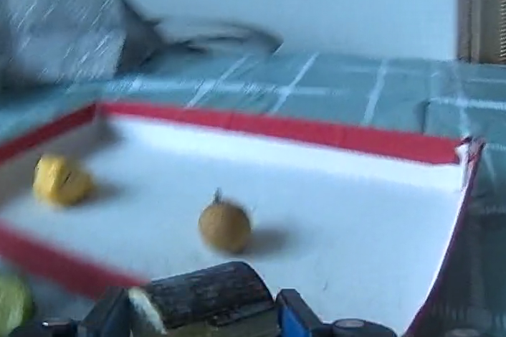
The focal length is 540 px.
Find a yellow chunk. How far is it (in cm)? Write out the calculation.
Location: (62, 183)
Edge pixels: (58, 205), (68, 157)
Size in the image = √((68 − 58)² + (205 − 157)²) = 49 px
Physical size ≈ 3.2 cm
Depth = focal length × physical size ÷ size in the image = 540 × 3.2 ÷ 49 = 35.3 cm
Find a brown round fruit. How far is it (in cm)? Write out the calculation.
Location: (226, 228)
Edge pixels: (203, 210), (248, 242)
Size in the image = √((248 − 203)² + (242 − 210)²) = 55 px
Physical size ≈ 2.9 cm
Depth = focal length × physical size ÷ size in the image = 540 × 2.9 ÷ 55 = 28.5 cm
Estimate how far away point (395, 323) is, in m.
0.22
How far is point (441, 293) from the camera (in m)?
0.24
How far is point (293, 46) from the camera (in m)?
0.84
